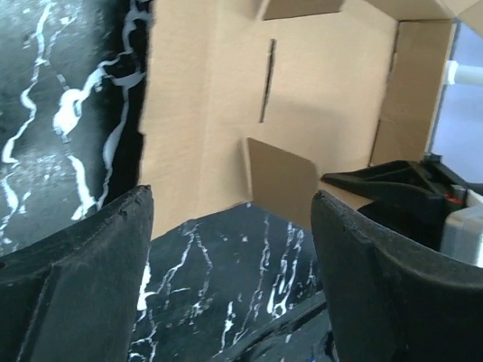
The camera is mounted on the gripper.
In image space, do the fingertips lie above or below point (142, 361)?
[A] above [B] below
A
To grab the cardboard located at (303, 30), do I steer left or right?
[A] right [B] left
A
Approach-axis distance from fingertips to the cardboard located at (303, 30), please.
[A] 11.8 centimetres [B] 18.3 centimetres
B
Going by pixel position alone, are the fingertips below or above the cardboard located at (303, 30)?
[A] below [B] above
A
